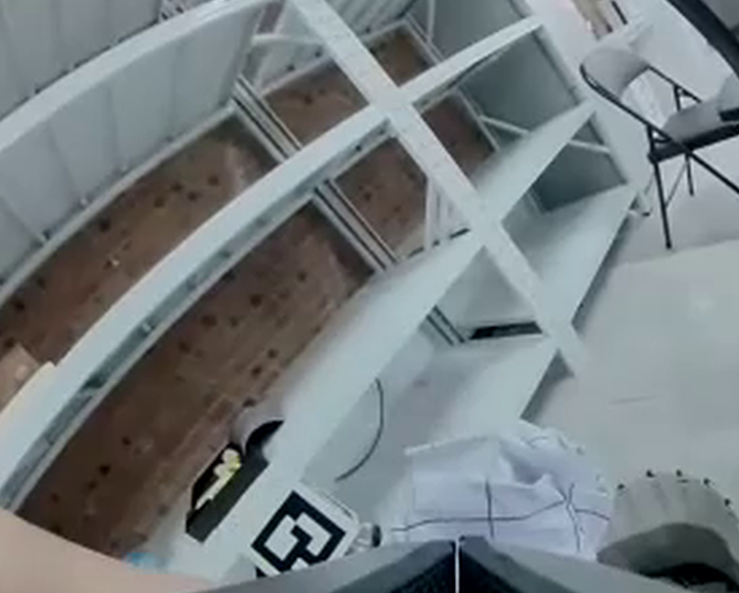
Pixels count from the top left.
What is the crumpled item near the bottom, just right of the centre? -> White cloth with dark lines
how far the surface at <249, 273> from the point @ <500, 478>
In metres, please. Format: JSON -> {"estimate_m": 1.29}
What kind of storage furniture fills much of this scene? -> Pale shelving units
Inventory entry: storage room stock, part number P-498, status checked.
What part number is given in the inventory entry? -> The part number is P-498.
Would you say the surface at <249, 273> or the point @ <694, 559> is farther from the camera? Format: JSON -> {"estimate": "surface at <249, 273>"}
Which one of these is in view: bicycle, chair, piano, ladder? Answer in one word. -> Chair
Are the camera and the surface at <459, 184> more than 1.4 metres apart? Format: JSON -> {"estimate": false}
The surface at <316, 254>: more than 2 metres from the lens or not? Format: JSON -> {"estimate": false}
